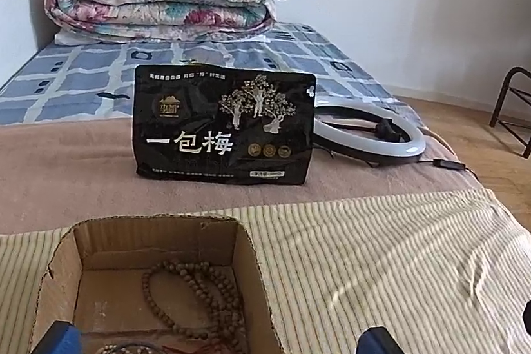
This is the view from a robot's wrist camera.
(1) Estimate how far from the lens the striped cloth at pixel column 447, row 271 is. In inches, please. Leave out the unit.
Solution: 16.7
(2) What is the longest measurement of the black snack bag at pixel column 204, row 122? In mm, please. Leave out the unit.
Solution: 235
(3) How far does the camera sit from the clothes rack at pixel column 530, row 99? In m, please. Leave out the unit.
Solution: 1.466
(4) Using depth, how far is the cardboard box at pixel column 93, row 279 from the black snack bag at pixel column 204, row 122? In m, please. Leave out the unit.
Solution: 0.249
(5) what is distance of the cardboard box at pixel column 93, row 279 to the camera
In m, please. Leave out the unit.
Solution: 0.380
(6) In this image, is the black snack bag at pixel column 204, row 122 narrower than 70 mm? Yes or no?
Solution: no
